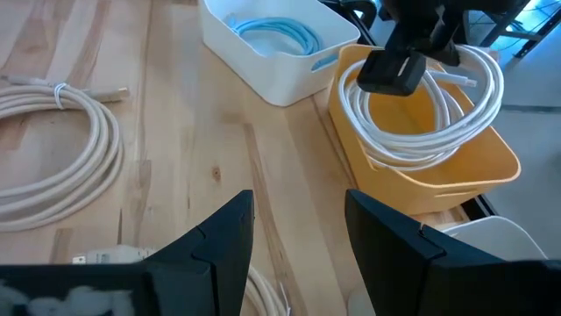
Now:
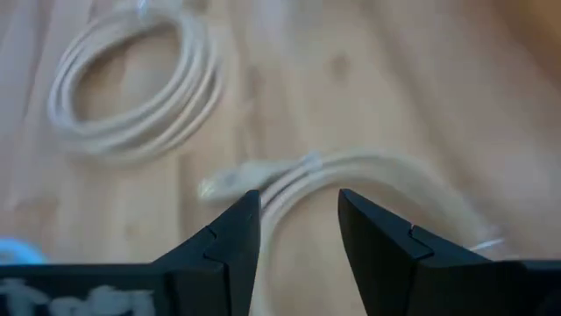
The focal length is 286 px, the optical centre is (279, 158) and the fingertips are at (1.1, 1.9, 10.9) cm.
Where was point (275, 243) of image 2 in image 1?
out of view
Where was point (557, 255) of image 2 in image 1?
out of view
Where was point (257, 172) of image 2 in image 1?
[129, 255]
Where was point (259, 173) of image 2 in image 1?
[130, 256]
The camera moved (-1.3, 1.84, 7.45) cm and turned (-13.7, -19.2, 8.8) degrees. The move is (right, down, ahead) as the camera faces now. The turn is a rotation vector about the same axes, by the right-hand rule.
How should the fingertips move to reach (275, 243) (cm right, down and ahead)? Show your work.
In image 1: out of view, so can't triangulate
Estimated depth ~ 16.5 cm
Right of the camera = (x - centre x) * depth / focal length = (275 - 279) * 16.5 / 286 = -0.2 cm
Down from the camera = (y - centre y) * depth / focal length = (243 - 158) * 16.5 / 286 = 4.9 cm
From the fingertips = (right, down, depth) - fingertips = (-0.2, 4.9, 16.5) - (1.1, 1.9, 10.9) = (-1.3, 3.0, 5.6) cm
If I closed now, would that point be between the fingertips? no
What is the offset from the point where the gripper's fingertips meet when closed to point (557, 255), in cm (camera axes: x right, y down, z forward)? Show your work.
In image 1: out of view, so can't triangulate
Estimated depth ~ 14.3 cm
Right of the camera ~ 14.1 cm
Down from the camera ~ 4.9 cm
From the fingertips = (right, down, depth) - fingertips = (14.1, 4.9, 14.3) - (1.1, 1.9, 10.9) = (13.0, 3.0, 3.4) cm
If I closed now, would that point be between the fingertips? no
